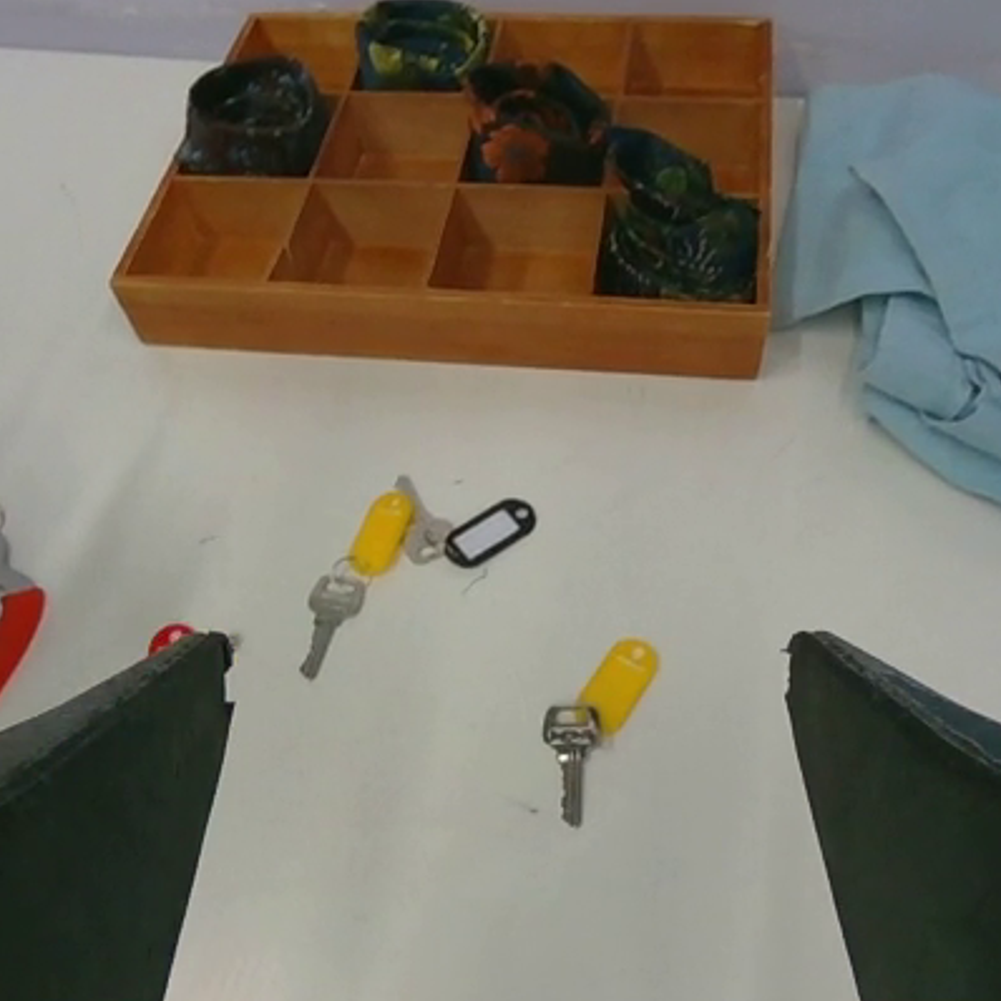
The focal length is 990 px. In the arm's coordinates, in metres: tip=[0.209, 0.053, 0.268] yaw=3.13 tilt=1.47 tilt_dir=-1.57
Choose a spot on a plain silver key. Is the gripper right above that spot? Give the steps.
Plain silver key: at (567, 725)
Spot straight below the gripper: (566, 963)
Offset right in the picture ≈ 0.003 m
Offset up in the picture ≈ 0.093 m
Picture right, in the arm's axes = (cos(yaw), sin(yaw)) = (cos(3.13), sin(3.13)) = (-1.000, 0.012)
Picture up, in the arm's axes = (-sin(yaw), cos(yaw)) = (-0.012, -1.000)
Move = offset right × picture right + offset up × picture up = 0.003 × (-1.000, 0.012) + 0.093 × (-0.012, -1.000) = (-0.004, -0.093) m
New position = tip + move = (0.209, 0.053) + (-0.004, -0.093) = (0.205, -0.040) m
Distance to move = √((-0.004)² + (-0.093)²) = 0.093 m
Lined up (within 0.02 m)? 0.093 ≥ 0.02, so no
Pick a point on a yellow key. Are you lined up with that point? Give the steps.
Yellow key: at (383, 529)
Spot straight below the gripper: (566, 963)
Offset right in the picture ≈ -0.082 m
Offset up in the picture ≈ 0.195 m
Picture right, in the arm's axes = (cos(yaw), sin(yaw)) = (cos(3.13), sin(3.13)) = (-1.000, 0.012)
Picture up, in the arm's axes = (-sin(yaw), cos(yaw)) = (-0.012, -1.000)
Move = offset right × picture right + offset up × picture up = -0.082 × (-1.000, 0.012) + 0.195 × (-0.012, -1.000) = (0.080, -0.196) m
New position = tip + move = (0.209, 0.053) + (0.080, -0.196) = (0.289, -0.143) m
Distance to move = √(0.080² + (-0.196)²) = 0.212 m
Lined up (within 0.02 m)? 0.212 ≥ 0.02, so no
